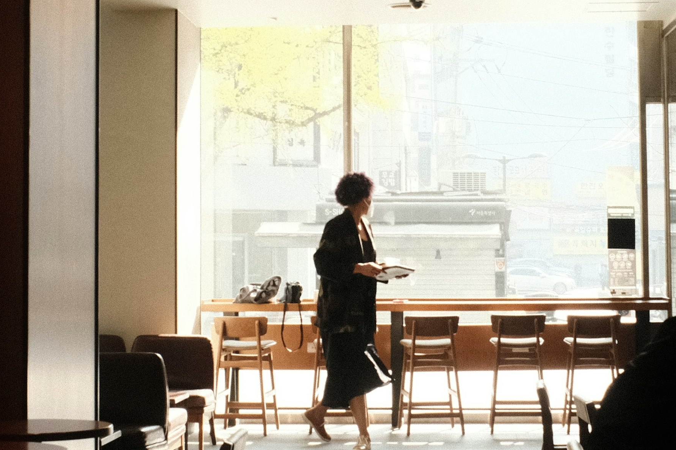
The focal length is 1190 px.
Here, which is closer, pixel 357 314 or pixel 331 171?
pixel 357 314

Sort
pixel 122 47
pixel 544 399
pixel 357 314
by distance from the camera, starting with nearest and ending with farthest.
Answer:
1. pixel 544 399
2. pixel 357 314
3. pixel 122 47

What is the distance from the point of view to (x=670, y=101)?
10.2m

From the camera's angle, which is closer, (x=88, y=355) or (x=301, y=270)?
(x=88, y=355)

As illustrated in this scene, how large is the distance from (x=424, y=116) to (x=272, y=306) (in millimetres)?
2283

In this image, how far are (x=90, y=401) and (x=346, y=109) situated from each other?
6.07m

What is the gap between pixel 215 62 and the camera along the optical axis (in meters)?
10.9

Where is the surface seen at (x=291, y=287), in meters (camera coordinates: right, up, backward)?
(-0.37, -0.51, -9.80)

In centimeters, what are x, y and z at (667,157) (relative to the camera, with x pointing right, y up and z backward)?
(289, 59, -1023)

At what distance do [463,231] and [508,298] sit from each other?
0.83m

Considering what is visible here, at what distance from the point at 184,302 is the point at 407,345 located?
6.59 feet

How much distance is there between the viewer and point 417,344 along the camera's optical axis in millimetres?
8893

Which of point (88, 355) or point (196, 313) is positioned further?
point (196, 313)

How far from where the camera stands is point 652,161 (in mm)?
10554

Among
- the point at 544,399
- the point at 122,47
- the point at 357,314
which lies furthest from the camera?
the point at 122,47

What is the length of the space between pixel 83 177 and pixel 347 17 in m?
5.30

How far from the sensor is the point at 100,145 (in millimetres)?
10377

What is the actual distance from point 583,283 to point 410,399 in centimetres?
259

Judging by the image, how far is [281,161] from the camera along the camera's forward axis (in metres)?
10.9

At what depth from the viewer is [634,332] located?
9478 millimetres

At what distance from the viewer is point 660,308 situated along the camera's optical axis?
959 cm

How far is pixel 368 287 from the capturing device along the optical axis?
828cm

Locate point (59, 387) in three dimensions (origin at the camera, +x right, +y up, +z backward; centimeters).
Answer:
(-109, -63, -484)
